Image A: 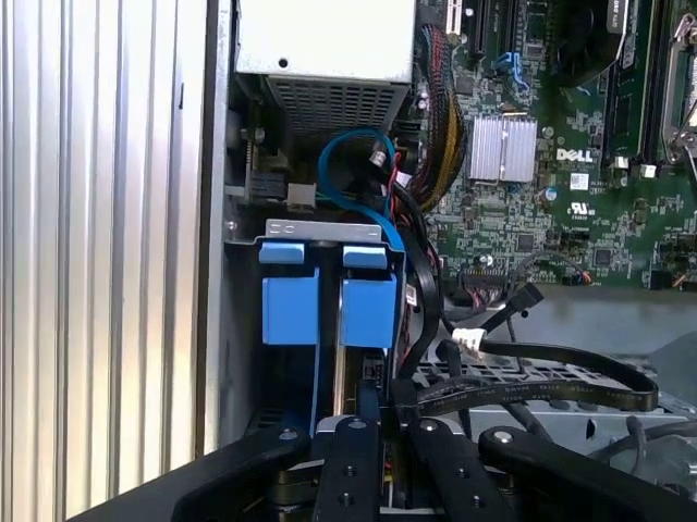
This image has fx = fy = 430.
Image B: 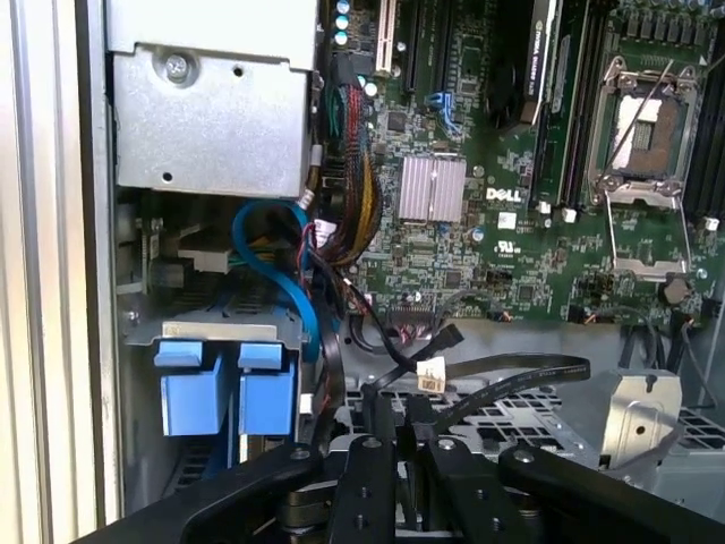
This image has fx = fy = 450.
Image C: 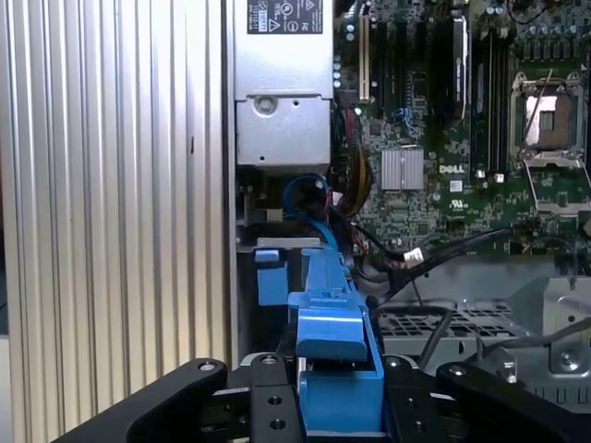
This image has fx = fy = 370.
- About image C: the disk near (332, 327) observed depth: 4.2 inches.
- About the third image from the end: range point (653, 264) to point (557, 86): 5.8 inches.
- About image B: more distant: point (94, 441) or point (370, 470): Point (94, 441).
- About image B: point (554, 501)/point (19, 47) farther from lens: Point (19, 47).
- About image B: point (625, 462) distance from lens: 10.9 inches.
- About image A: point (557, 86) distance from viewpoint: 11.7 inches.
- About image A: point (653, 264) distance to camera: 12.2 inches.
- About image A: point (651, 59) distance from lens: 11.1 inches.
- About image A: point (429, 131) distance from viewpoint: 9.0 inches.
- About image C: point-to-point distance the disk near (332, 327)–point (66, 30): 18.3 inches.
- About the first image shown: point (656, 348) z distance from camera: 12.9 inches.
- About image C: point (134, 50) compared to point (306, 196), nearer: Point (306, 196).
